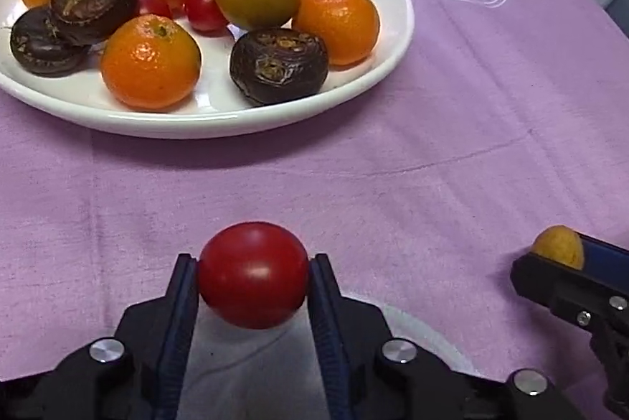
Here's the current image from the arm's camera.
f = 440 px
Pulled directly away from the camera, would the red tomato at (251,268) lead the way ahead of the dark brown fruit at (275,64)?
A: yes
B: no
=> B: no
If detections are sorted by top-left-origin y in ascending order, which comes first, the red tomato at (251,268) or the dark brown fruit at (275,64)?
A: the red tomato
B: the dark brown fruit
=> B: the dark brown fruit
